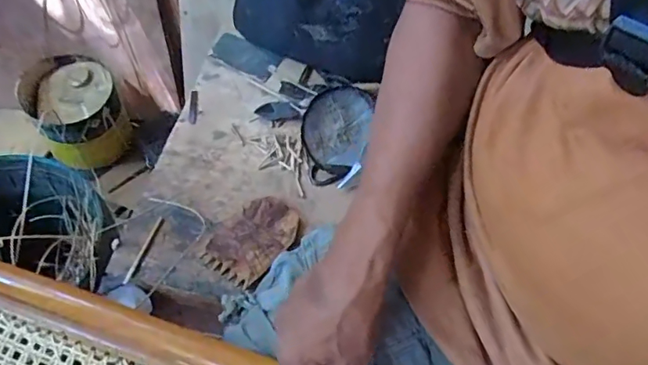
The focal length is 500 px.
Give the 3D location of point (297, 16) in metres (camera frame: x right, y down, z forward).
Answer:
(-0.032, -0.203, 0.608)

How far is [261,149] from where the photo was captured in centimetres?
60.6

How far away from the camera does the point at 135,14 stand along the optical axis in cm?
93.9

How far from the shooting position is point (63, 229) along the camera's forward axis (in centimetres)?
67.2

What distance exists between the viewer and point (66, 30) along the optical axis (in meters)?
1.012

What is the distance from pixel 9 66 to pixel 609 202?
1249 mm

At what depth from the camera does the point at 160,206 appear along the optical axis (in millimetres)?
562

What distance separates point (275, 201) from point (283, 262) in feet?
0.381

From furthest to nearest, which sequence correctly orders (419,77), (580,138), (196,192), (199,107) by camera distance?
(199,107) > (196,192) > (419,77) > (580,138)

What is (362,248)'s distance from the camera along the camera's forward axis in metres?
0.323

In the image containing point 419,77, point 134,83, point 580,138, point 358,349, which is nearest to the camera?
point 580,138

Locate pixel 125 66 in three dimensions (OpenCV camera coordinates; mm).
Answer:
(-403, -236, 1007)

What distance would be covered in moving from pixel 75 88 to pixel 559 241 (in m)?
0.888

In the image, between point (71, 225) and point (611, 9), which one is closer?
point (611, 9)

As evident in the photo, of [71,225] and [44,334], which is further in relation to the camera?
[71,225]

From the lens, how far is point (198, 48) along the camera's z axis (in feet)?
2.700

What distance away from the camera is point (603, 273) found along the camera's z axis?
0.263 meters

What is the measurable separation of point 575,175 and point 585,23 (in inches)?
3.12

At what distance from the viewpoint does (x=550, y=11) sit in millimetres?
261

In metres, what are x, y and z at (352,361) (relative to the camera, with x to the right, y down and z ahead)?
(0.019, 0.117, 0.323)

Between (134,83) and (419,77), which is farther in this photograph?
(134,83)

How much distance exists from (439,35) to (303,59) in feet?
1.022

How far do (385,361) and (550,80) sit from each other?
24.1cm
